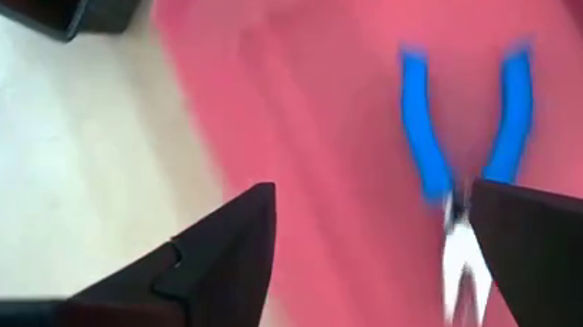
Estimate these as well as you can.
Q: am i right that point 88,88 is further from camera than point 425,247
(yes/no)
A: Yes.
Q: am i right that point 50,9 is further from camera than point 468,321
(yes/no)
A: Yes.
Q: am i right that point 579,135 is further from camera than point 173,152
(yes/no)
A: No.
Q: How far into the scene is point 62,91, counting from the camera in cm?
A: 29.0
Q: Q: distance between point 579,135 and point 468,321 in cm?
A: 10.4
